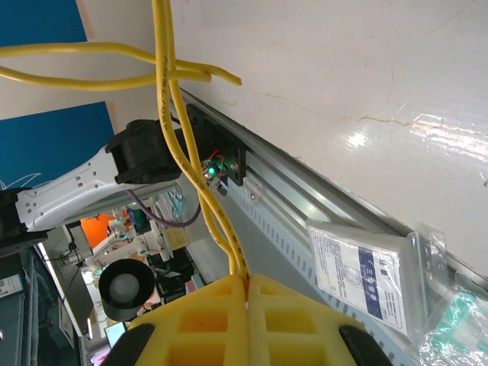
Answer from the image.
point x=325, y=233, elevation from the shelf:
2.1 centimetres
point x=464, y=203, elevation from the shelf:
0.0 centimetres
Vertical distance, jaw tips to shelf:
14.6 centimetres
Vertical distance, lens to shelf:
17.4 centimetres
